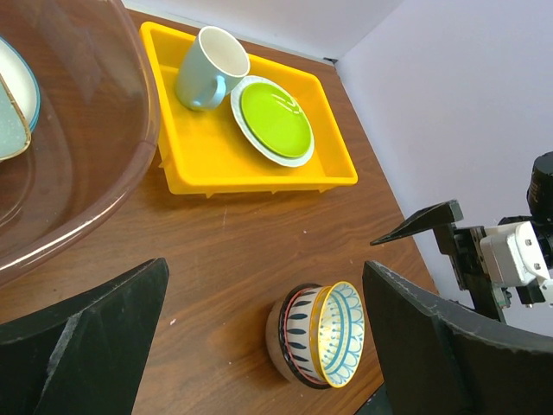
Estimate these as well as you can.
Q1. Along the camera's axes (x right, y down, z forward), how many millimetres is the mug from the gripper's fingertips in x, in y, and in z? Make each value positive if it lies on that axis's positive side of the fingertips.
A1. (-85, -232, 330)

